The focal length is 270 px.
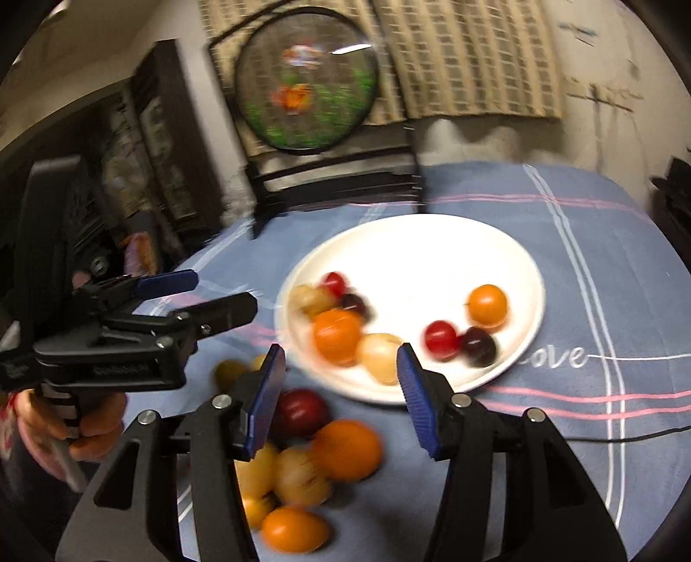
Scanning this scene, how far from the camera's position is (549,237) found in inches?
9.98

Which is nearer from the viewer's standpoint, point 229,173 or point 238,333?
point 238,333

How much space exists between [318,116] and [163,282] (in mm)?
384

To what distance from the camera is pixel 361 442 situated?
141 mm

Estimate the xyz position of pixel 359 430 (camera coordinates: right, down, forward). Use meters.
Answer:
(0.011, 0.094, 0.149)

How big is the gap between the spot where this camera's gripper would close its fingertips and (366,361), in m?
0.064

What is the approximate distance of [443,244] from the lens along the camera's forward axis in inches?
11.87

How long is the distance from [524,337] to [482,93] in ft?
3.061

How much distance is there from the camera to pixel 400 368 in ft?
0.372

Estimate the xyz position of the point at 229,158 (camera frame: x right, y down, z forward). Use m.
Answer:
(-0.683, -0.748, 1.377)

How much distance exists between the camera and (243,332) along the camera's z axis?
29.3 cm

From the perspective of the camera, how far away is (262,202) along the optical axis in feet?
1.809

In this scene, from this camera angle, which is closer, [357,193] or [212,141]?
[357,193]

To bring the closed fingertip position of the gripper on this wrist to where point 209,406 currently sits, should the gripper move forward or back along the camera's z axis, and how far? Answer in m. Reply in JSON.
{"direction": "back", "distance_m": 0.060}

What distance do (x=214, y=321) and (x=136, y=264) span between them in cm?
215.0

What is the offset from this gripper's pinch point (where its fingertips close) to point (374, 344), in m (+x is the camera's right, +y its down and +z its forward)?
(0.022, 0.008, 0.057)

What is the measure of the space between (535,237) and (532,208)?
0.080 m

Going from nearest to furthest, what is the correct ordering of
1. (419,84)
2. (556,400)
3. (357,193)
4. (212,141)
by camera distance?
(556,400) < (357,193) < (419,84) < (212,141)

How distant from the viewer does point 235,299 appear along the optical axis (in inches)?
5.35

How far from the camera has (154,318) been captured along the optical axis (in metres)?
0.097

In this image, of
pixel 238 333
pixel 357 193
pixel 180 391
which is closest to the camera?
pixel 180 391

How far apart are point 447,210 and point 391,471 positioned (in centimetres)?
36.0

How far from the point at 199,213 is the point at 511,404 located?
1721mm

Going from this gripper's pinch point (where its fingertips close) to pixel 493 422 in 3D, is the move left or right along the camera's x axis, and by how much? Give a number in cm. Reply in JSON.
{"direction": "right", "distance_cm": 4.4}

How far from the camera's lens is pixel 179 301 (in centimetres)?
39.3

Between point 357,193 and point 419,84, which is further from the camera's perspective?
point 419,84

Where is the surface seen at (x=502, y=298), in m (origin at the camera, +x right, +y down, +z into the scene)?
(0.127, 0.013, 0.183)
